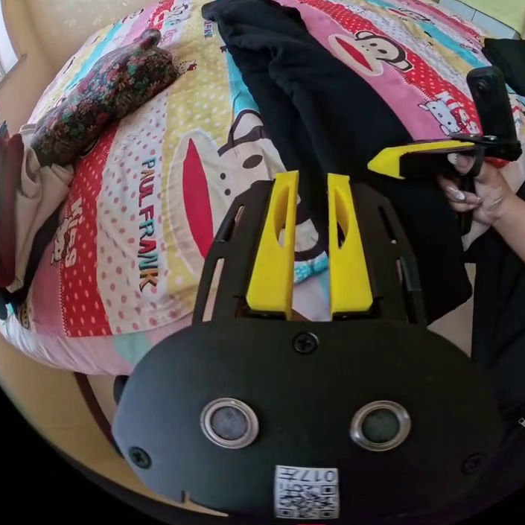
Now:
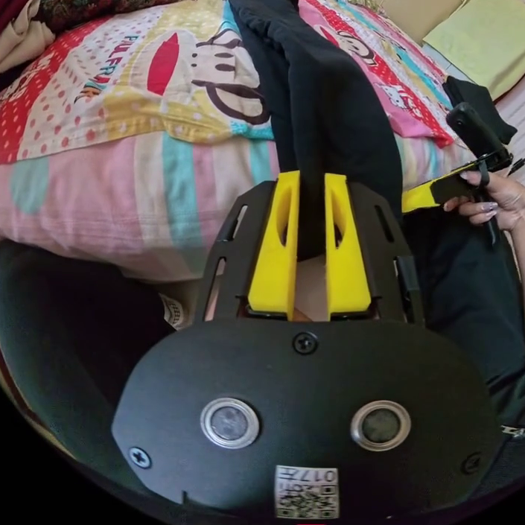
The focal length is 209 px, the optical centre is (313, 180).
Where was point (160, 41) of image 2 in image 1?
[180, 161]
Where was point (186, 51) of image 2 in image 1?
[212, 170]
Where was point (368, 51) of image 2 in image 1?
[397, 50]
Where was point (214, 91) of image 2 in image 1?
hidden
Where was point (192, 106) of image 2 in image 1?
hidden
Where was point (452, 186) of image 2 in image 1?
moved
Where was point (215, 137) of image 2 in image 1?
hidden
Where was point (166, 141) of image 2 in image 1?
hidden
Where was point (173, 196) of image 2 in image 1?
hidden
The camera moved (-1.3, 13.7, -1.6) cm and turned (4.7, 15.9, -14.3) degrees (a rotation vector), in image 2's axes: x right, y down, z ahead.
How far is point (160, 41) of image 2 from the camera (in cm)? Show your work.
In image 1: (180, 161)
Lens distortion: too large to triangulate
Depth by eye ≈ 20.9 cm
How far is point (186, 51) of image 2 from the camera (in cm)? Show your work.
In image 1: (212, 170)
Lens distortion: too large to triangulate
Depth by eye ≈ 21.7 cm
